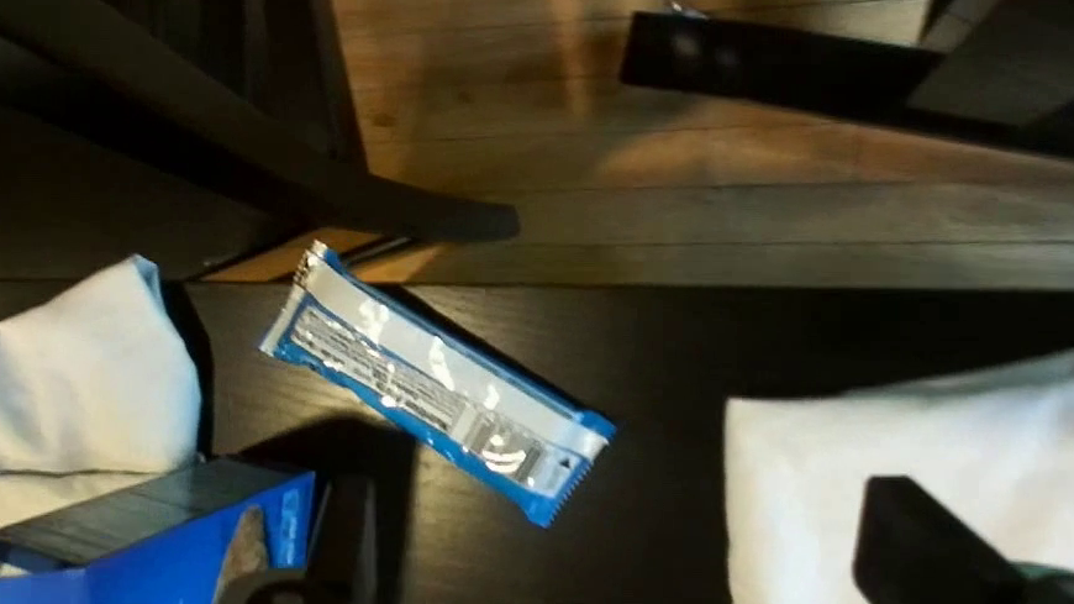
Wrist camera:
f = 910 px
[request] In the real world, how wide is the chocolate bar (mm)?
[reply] 47 mm
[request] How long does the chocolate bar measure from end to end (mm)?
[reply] 143 mm
